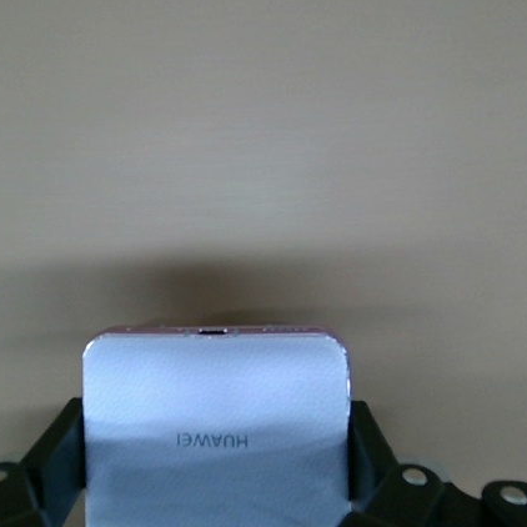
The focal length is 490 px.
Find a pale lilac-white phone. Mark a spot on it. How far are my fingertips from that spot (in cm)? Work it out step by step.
Where the fingertips would meet: at (218, 415), depth ~ 16.4 cm
Pale lilac-white phone: at (215, 426), depth ~ 12.5 cm
Forward = object depth - fingertip depth = 12.5 - 16.4 = -3.9 cm
Right of the fingertips ~ 0.2 cm
Down from the fingertips ~ -1.2 cm
Straight-line distance = sqrt(forward**2 + right**2 + down**2) = sqrt((-3.9)**2 + 0.2**2 + (-1.2)**2) = 4.1 cm
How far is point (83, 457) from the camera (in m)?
0.144
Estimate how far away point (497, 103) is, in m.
0.181
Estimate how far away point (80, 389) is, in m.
0.174
